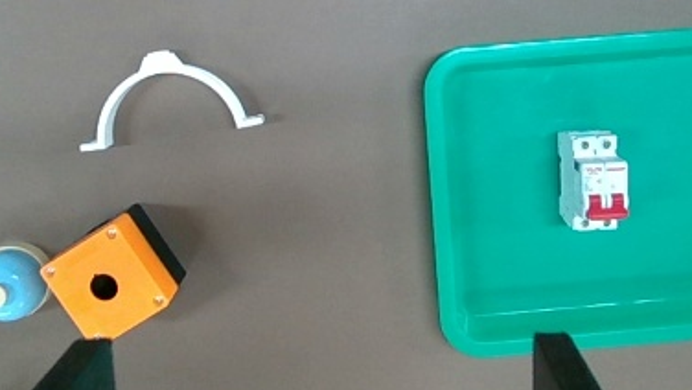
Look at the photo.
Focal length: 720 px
Relative to the jaws, the side-to-side position of the circuit breaker at (x=593, y=195) is 183 millimetres right.
The distance from the camera to the circuit breaker at (x=593, y=195) is 540 millimetres.
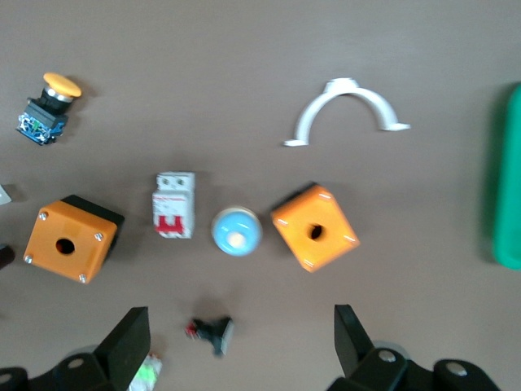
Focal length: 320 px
Relative to the jaws, the side-to-side position of the white curved bracket at (x=344, y=85) is 113 millimetres right.
The distance from the camera to the white curved bracket at (x=344, y=85) is 382 millimetres.
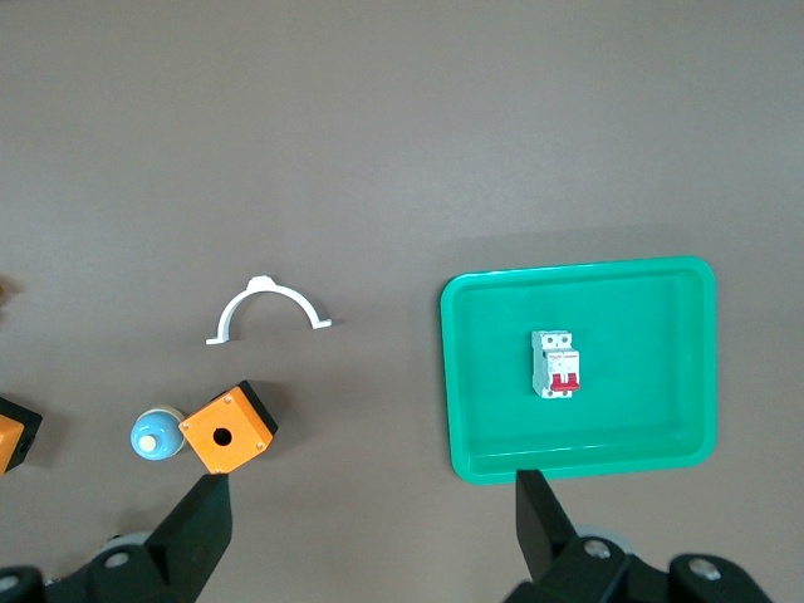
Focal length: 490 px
Relative to the jaws, the side-to-side position of the circuit breaker at (x=557, y=361) is 184 millimetres right.
The distance from the camera to the circuit breaker at (x=557, y=361) is 542 millimetres.
